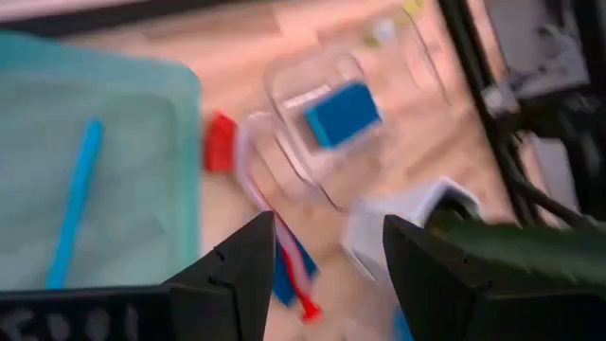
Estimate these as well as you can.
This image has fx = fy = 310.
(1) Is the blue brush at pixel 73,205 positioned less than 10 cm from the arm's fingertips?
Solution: no
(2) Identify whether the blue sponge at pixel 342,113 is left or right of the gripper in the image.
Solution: right
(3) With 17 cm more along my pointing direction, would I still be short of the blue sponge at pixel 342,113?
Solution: yes
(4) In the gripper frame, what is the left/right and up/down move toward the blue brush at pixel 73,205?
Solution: 22.7 cm left; 6.9 cm down
